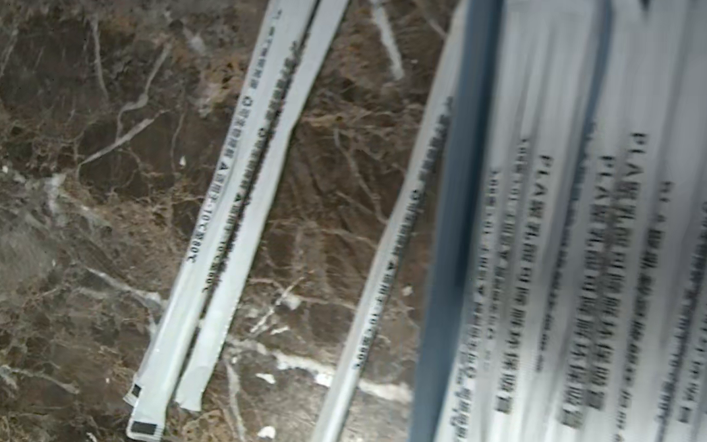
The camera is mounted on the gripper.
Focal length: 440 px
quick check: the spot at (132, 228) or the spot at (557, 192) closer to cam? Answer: spot at (557, 192)
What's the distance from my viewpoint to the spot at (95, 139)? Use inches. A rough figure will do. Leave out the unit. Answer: 9
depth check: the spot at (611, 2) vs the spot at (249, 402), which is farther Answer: spot at (249, 402)
